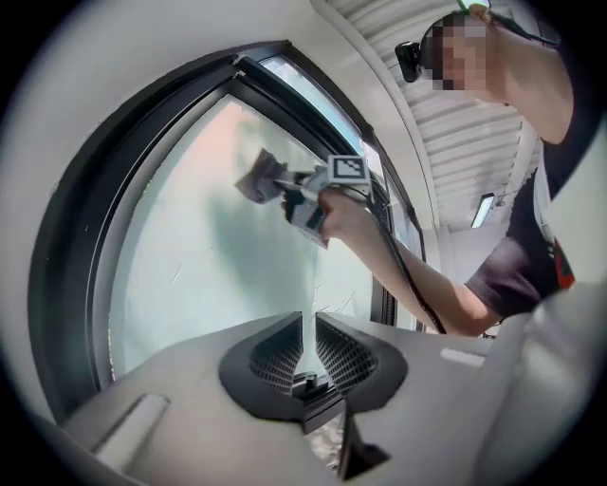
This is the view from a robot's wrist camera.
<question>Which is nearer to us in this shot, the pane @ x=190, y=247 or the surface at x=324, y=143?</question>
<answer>The pane @ x=190, y=247.</answer>
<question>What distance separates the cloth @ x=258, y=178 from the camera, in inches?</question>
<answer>Around 10.7 inches.</answer>
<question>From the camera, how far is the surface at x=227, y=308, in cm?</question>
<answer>Around 22.6 centimeters.</answer>
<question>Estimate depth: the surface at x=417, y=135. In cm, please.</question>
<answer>Around 97.5 centimeters.</answer>
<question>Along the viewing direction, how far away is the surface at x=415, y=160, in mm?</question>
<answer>Around 1244 millimeters.</answer>
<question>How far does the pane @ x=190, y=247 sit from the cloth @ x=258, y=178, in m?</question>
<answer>Around 0.183 meters.</answer>
